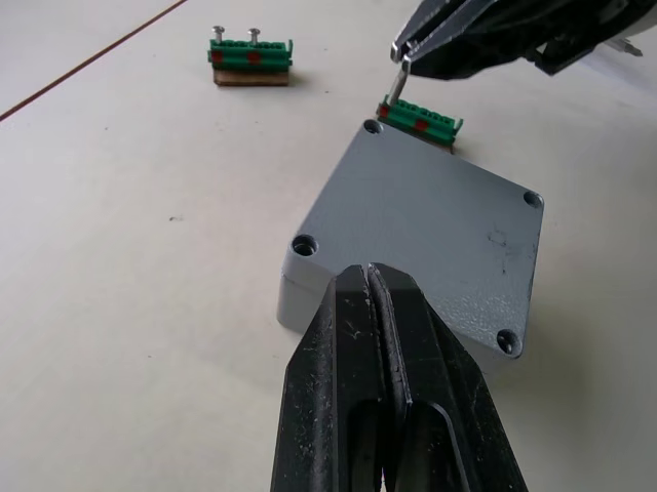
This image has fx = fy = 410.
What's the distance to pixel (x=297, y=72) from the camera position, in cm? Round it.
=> The camera is 26 cm from pixel (x=297, y=72).
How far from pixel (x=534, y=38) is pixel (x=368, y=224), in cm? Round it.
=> About 9 cm apart.
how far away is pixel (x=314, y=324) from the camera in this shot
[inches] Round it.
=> Estimated at 3 in.
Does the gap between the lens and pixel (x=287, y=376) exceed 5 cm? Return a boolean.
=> true
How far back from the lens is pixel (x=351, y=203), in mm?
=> Close to 134 mm.
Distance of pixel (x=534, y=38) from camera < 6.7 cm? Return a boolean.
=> false
